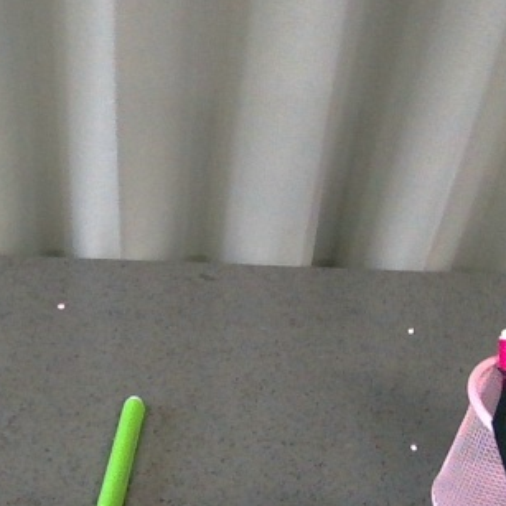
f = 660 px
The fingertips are 27 centimetres off the table.
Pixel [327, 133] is 15 centimetres above the table.
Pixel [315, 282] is 0 centimetres above the table.
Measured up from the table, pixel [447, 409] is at 0 centimetres.
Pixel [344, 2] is 26 centimetres above the table.
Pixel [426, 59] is 21 centimetres above the table.
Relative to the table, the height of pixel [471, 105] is 18 centimetres.
